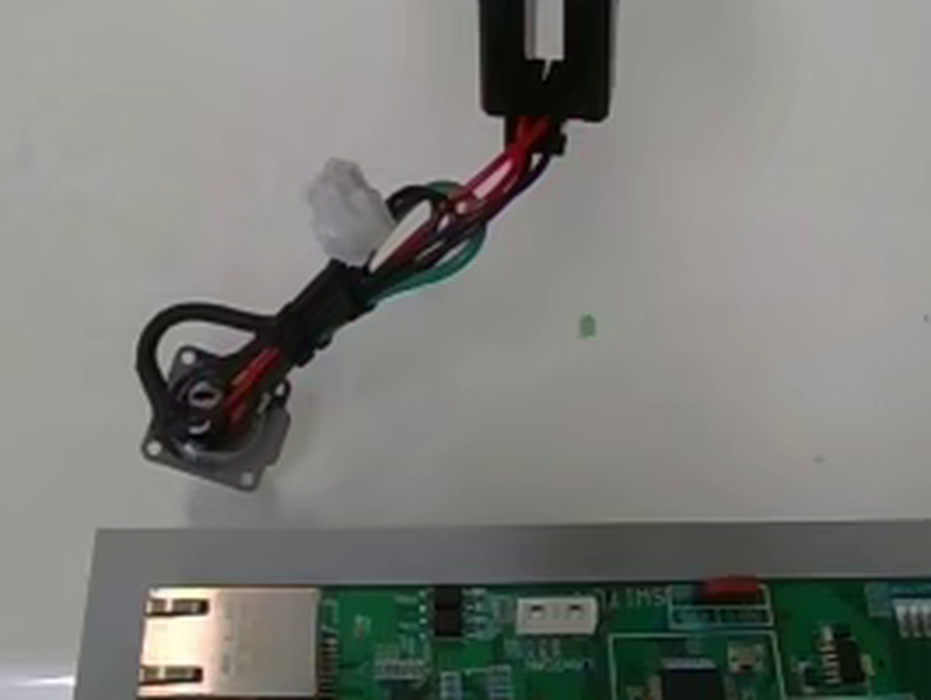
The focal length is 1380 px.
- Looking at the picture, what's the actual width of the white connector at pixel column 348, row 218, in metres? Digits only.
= 0.019
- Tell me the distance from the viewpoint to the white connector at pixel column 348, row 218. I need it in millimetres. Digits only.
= 289
